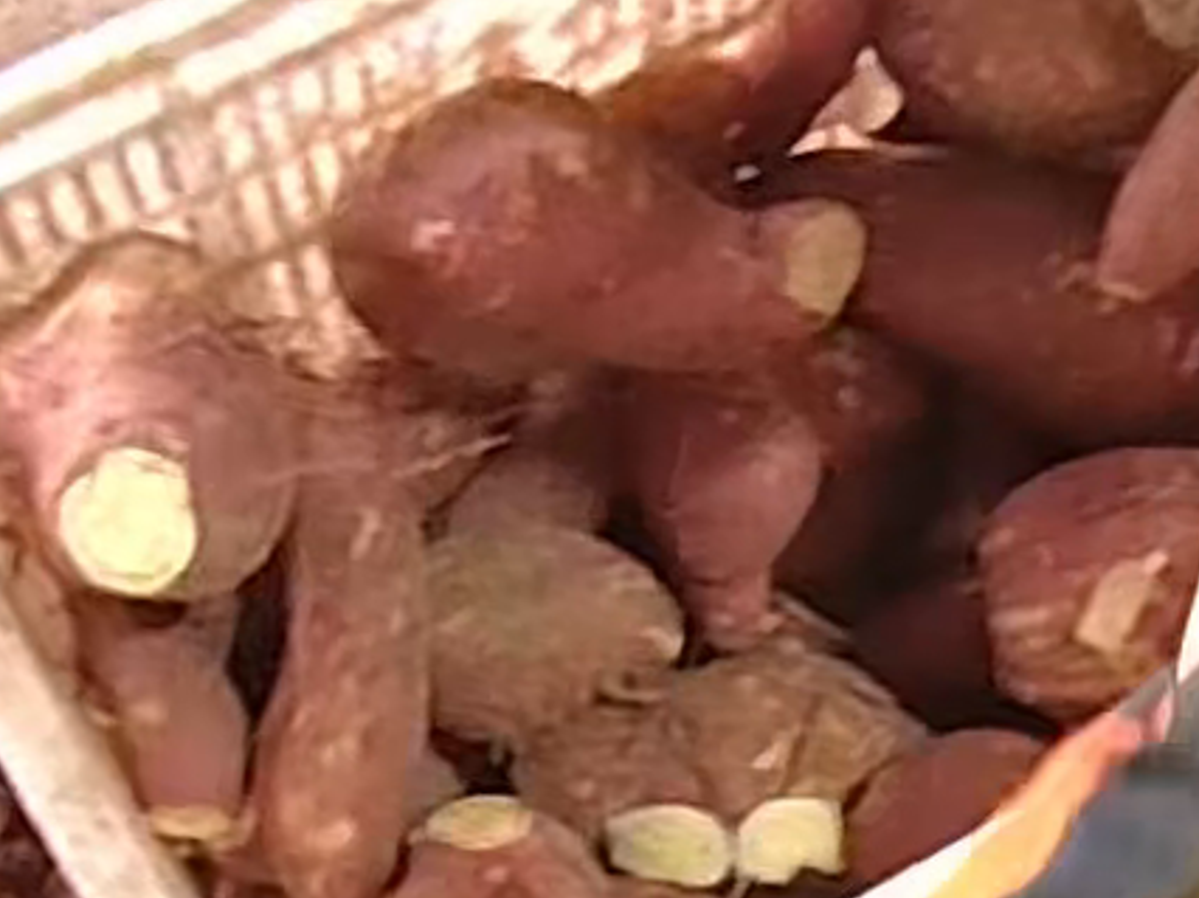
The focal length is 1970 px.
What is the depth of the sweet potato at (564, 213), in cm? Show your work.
Edges: (361, 160), (805, 347)
Real span ~ 15.7 cm
Apparent span = sqrt((805 - 361)**2 + (347 - 160)**2) = 482 px
Distance from the camera = focal length * real span / apparent span = 1970 * 15.7 / 482 = 64.2 cm
